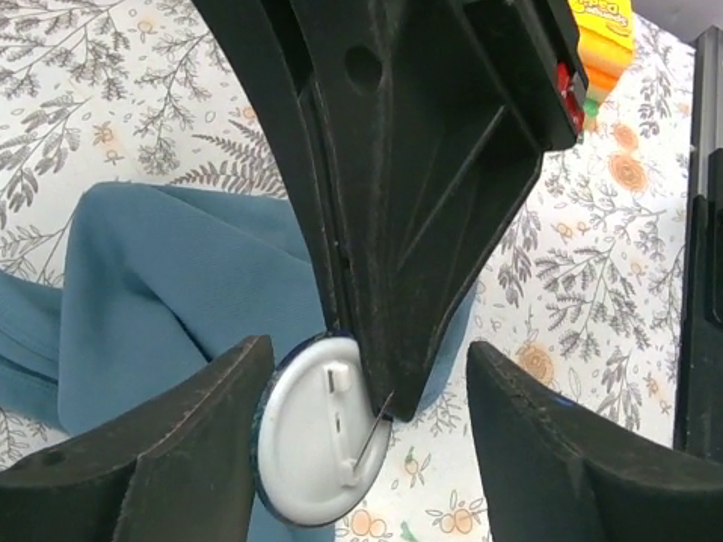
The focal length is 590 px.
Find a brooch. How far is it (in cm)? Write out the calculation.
Position in the image: (310, 432)
Edges: (309, 527), (333, 336)
Apparent size = sqrt((333 - 309)^2 + (527 - 336)^2) = 193 px
Physical size ≈ 4.1 cm
Depth = focal length * physical size / apparent size = 590 * 4.1 / 193 = 12.5 cm
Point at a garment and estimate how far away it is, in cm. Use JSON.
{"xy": [159, 290], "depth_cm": 28.1}
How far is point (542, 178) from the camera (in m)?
0.47
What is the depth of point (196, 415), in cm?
9.4
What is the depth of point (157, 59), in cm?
39.3
